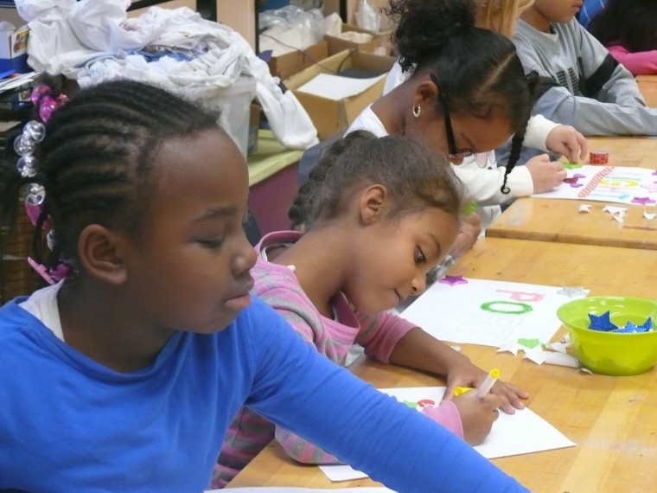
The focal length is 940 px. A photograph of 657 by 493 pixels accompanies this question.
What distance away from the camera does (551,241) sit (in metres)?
1.86

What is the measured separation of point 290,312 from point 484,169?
3.68ft

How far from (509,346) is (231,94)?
178 centimetres

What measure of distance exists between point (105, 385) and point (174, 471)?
0.36 ft

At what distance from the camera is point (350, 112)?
12.2ft

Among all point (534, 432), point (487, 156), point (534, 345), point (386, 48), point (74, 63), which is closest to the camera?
point (534, 432)

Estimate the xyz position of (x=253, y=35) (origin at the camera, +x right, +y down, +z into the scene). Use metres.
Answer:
(-0.33, -0.92, 4.08)

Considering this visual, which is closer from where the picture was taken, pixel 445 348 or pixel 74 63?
pixel 445 348

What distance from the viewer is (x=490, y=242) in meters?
1.86

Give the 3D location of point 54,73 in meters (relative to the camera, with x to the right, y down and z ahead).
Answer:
(-0.76, -0.48, 2.60)

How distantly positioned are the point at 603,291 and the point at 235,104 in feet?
5.61

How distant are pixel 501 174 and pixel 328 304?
0.96 metres

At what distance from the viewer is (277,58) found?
401 cm

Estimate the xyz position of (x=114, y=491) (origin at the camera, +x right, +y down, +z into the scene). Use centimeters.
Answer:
(-18, 21, 80)

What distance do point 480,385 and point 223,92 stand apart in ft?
6.07

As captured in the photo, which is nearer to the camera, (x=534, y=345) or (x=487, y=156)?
(x=534, y=345)

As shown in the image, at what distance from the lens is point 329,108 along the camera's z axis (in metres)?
3.70

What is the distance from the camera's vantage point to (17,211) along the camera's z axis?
2.71 feet

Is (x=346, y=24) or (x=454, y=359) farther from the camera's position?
(x=346, y=24)

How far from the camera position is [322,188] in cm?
139

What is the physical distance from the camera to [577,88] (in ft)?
10.2

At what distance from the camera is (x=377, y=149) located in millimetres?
1380

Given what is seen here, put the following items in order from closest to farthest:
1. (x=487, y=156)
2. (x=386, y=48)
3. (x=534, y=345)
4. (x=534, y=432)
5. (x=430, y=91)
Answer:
1. (x=534, y=432)
2. (x=534, y=345)
3. (x=430, y=91)
4. (x=487, y=156)
5. (x=386, y=48)
